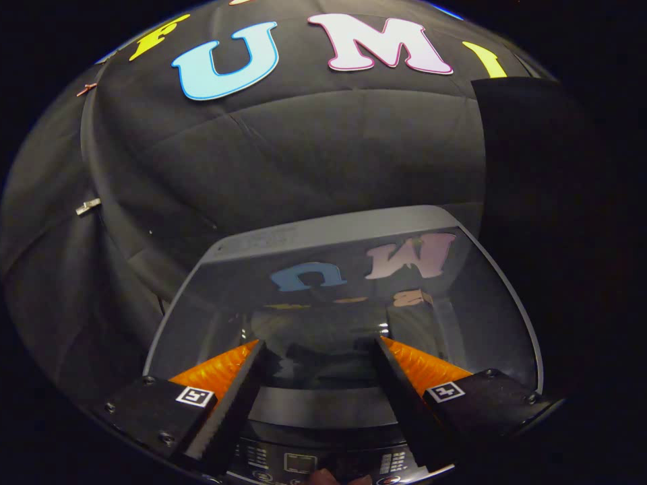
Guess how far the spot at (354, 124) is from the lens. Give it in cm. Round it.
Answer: 44
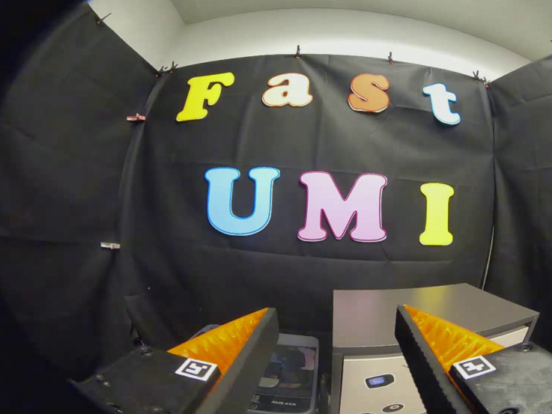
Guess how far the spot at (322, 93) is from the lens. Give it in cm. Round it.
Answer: 107
